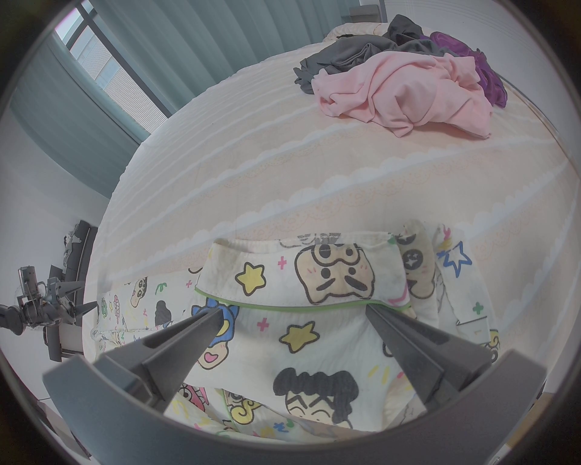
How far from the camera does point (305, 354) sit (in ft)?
0.28

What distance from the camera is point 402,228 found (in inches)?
3.81

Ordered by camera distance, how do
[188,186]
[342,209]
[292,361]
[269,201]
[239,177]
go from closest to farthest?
1. [292,361]
2. [342,209]
3. [269,201]
4. [239,177]
5. [188,186]

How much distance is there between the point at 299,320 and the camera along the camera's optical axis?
0.303ft

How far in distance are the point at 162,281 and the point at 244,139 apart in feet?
0.72

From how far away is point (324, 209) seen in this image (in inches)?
4.80

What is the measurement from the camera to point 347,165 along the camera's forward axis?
0.13 metres

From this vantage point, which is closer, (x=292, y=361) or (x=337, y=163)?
(x=292, y=361)

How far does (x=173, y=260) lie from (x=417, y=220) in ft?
0.77

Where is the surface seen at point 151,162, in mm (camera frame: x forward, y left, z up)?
(396, 471, 239)

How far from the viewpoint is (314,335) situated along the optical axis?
88 mm

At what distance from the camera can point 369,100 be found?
12.7cm

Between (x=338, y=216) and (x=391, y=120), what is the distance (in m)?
0.12

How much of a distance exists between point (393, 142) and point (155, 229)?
0.34 metres

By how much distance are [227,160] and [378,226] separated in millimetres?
202

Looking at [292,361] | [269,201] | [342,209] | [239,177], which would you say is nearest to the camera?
[292,361]

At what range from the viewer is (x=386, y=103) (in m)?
0.11

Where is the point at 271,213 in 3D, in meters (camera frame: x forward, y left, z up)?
(0.135, 0.016, 0.017)

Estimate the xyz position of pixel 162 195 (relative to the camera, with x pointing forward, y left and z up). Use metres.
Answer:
(0.239, 0.239, 0.070)

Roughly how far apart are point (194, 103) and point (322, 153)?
0.91m

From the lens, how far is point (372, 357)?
73 millimetres

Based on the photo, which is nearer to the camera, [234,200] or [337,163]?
[337,163]

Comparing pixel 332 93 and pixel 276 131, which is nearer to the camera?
pixel 332 93
